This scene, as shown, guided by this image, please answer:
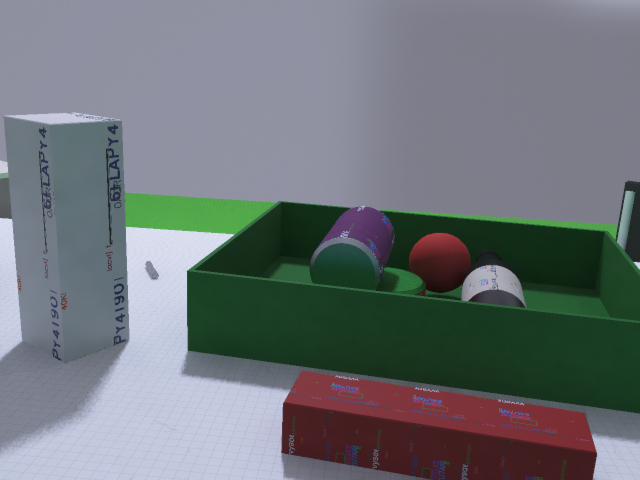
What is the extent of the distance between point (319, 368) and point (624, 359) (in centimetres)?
24.3

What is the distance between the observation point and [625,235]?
211.1cm

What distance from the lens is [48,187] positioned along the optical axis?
52.4 centimetres

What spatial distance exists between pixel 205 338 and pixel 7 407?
16.6cm

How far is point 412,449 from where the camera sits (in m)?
0.427

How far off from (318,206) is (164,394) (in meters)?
0.383

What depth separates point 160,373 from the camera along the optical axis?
21.72 inches

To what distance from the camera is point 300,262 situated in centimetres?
84.8

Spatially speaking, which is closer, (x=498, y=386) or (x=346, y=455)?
(x=346, y=455)

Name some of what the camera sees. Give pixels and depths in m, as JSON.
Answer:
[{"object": "box", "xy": [433, 432], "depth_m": 0.420}]

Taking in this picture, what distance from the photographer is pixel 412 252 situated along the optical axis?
72.5 centimetres

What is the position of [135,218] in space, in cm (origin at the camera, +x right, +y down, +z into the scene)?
(-130.7, -15.2, 472.3)

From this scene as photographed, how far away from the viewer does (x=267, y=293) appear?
56.4 centimetres

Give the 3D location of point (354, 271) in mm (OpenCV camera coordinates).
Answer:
(31, 29, 606)

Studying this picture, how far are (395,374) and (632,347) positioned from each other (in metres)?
0.185

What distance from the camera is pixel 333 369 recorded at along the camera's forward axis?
570mm

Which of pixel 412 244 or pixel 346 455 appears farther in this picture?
pixel 412 244
